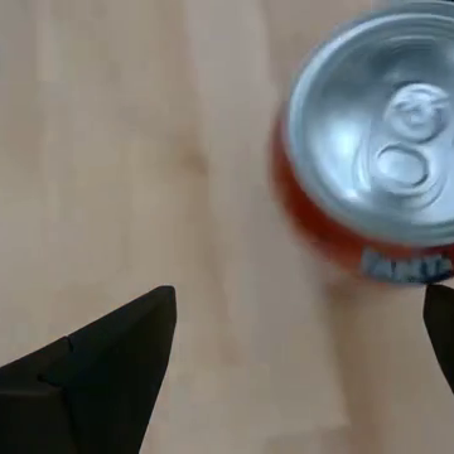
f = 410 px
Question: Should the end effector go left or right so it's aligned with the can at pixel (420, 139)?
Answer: Right.

